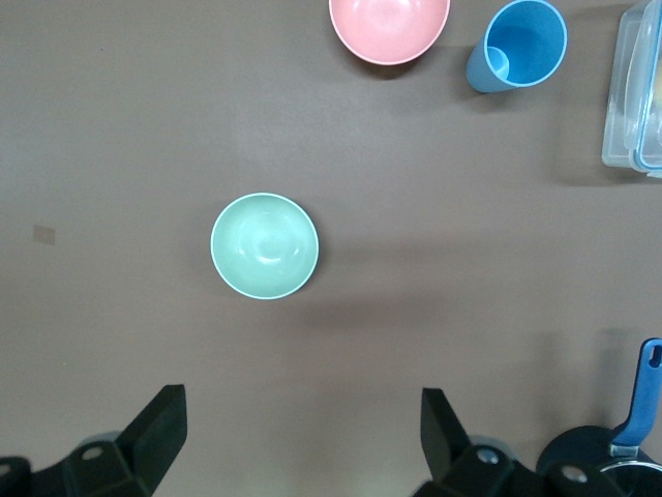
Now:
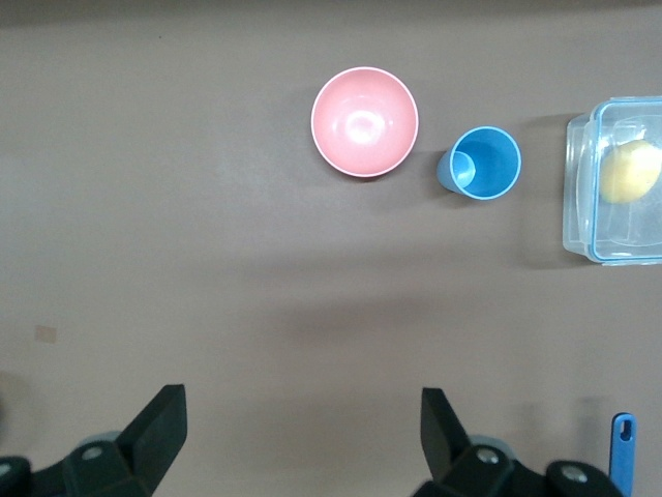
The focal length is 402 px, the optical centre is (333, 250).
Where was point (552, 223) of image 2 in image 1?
[592, 133]
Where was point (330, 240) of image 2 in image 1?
[345, 144]
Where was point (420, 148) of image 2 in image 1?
[449, 40]
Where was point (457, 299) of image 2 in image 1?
[480, 215]
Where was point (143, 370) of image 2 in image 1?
[144, 277]
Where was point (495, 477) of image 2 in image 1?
on the gripper
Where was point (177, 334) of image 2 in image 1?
[180, 241]
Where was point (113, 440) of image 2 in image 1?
on the gripper
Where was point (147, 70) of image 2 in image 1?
out of view
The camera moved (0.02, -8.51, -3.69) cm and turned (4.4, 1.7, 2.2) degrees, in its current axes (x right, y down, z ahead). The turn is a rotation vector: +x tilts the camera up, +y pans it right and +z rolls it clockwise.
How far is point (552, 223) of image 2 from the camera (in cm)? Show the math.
In image 1: (592, 133)
Lens distortion: small
Corrected for the turn = (592, 133) rotated by (-4.4, -1.7, -2.2) degrees = (567, 158)
Shift in y = 158 - 223 = -65 px
Pixels from centre = 158 - 250 = -92 px
Depth = (focal length * move down - pixels from centre * move ahead) / shift = (402 * (-8.51) - (-92) * (-3.69)) / (-65) = (-3421.02 - 339.48) / (-65) = -3760.5 / (-65) = 57.9 cm
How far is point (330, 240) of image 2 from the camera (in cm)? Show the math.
In image 1: (345, 144)
Lens distortion: small
Corrected for the turn = (345, 144) rotated by (-4.4, -1.7, -2.2) degrees = (330, 176)
Shift in y = 176 - 240 = -64 px
Pixels from centre = 176 - 250 = -74 px
Depth = (focal length * move down - pixels from centre * move ahead) / shift = (402 * (-8.51) - (-74) * (-3.69)) / (-64) = (-3421.02 - 273.06) / (-64) = -3694.08 / (-64) = 57.7 cm
